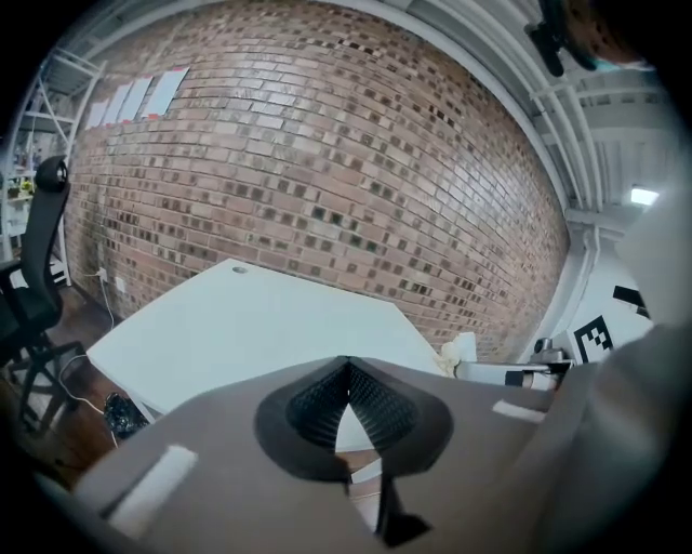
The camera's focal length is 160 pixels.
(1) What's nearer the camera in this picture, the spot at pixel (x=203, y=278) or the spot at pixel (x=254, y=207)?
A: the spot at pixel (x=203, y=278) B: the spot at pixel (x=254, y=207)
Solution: A: the spot at pixel (x=203, y=278)
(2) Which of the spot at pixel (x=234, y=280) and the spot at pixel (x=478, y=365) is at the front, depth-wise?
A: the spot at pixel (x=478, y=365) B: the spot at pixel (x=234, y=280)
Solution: A: the spot at pixel (x=478, y=365)
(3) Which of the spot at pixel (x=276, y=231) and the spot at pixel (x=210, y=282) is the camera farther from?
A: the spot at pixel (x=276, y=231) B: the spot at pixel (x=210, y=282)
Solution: A: the spot at pixel (x=276, y=231)
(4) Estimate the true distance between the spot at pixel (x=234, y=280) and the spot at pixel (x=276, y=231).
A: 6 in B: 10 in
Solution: B: 10 in
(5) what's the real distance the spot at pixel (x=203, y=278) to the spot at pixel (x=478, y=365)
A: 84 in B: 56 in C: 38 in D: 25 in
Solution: D: 25 in
